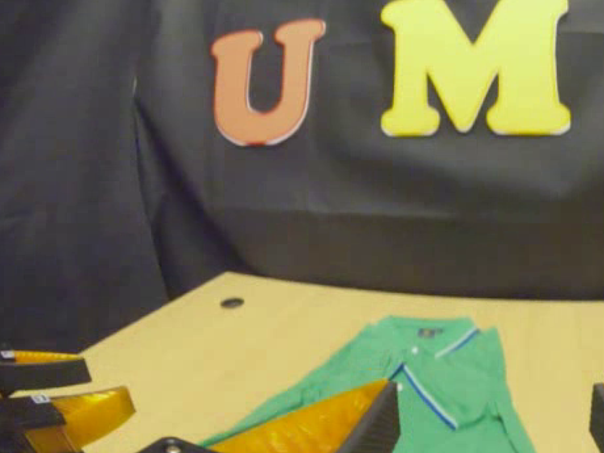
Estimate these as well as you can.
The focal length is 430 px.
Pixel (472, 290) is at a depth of 76.3 centimetres.
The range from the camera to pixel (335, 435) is 11.6 centimetres.
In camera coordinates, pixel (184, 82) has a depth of 99.6 centimetres.
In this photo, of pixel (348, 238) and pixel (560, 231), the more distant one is pixel (348, 238).
